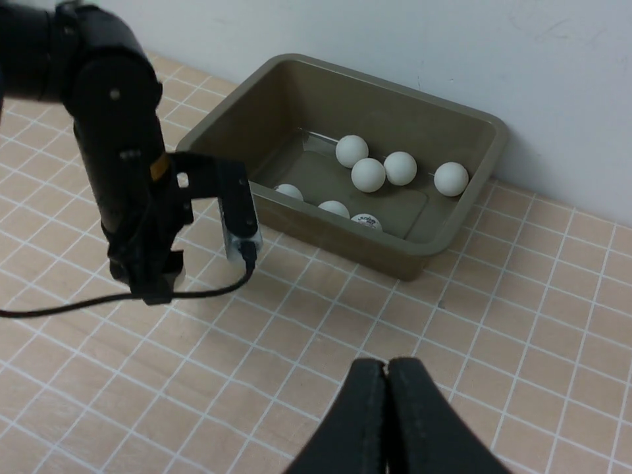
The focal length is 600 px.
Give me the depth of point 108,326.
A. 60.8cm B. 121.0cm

A

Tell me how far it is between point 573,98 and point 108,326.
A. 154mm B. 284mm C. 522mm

C

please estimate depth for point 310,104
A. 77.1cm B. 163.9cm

A

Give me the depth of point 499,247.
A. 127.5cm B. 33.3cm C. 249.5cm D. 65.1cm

D

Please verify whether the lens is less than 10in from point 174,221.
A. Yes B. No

B

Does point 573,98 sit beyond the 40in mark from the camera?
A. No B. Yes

A

